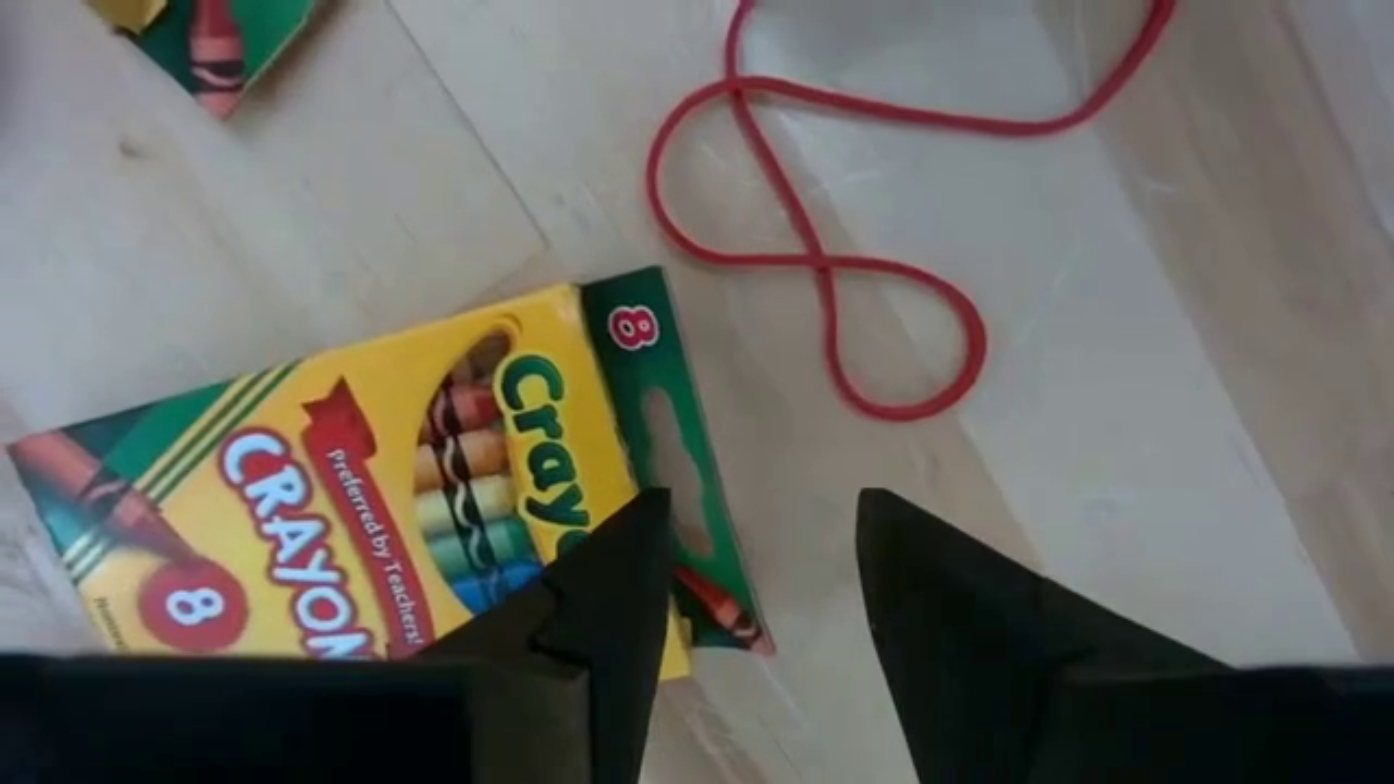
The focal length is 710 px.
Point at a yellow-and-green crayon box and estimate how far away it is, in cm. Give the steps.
Pixel: (308, 510)
Opposite edges: (80, 585), (616, 433)
Apparent size = sqrt((616 - 80)**2 + (585 - 433)**2) = 557 px
Actual size ~ 9.5 cm
Depth = focal length * actual size / apparent size = 710 * 9.5 / 557 = 12.1 cm
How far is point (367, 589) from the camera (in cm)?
12.0
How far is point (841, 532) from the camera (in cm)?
13.3
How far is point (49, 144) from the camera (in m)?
0.12
